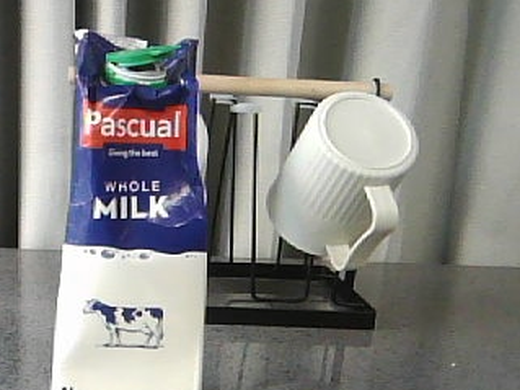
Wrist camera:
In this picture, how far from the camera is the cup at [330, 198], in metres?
That's 0.549 m.

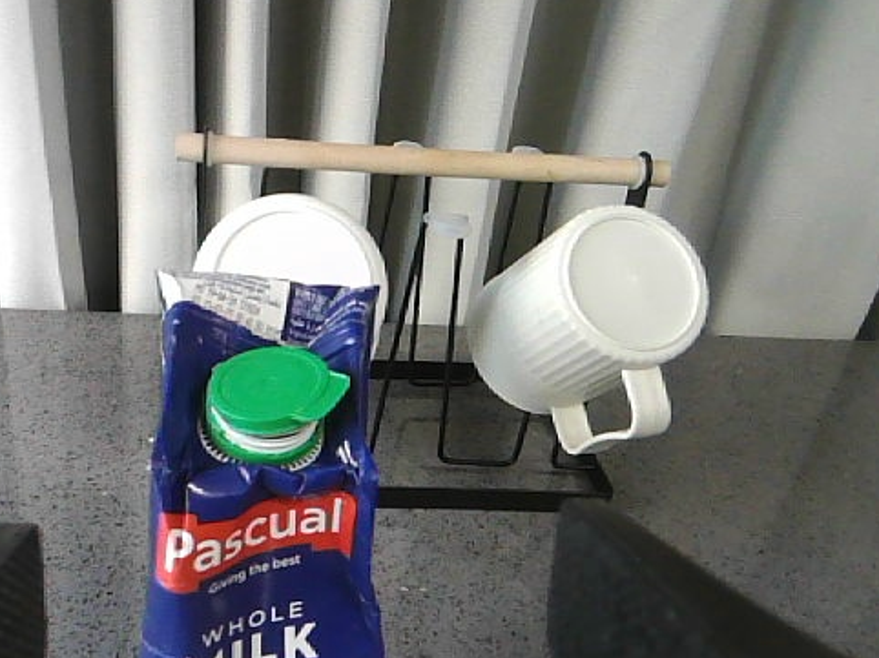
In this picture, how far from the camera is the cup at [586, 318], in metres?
That's 0.386 m.

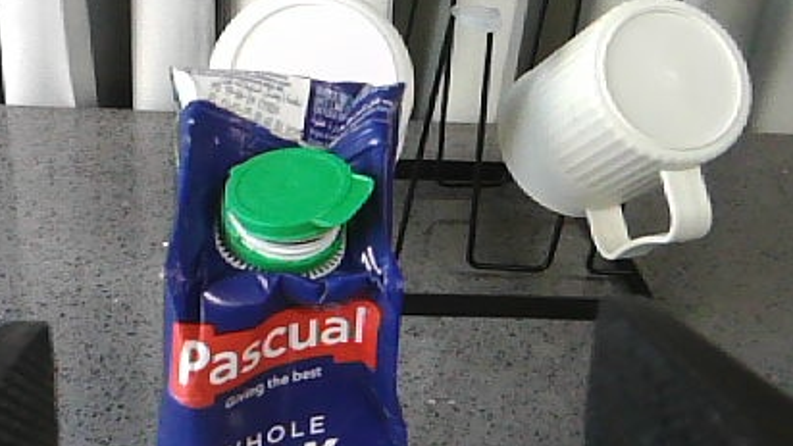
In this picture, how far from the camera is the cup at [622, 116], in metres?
That's 0.387 m.

